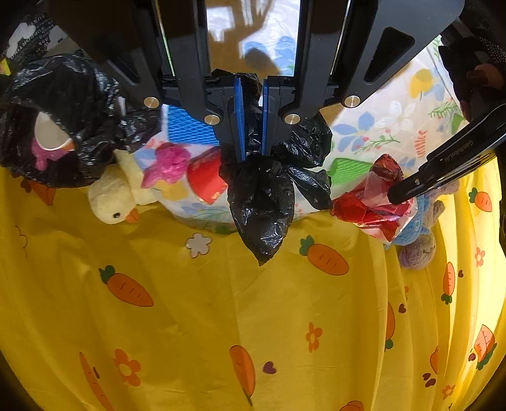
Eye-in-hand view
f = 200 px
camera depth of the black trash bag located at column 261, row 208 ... 109 mm
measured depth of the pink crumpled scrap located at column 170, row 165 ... 269 mm
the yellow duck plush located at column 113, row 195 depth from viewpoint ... 346 mm
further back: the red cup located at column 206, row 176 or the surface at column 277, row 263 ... The surface at column 277, row 263
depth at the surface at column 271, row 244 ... 112 mm
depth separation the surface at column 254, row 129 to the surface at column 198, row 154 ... 202 mm
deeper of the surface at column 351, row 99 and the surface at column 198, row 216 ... The surface at column 198, row 216
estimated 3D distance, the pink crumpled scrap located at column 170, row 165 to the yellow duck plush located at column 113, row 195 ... 202 mm
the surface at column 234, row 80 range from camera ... 64 mm
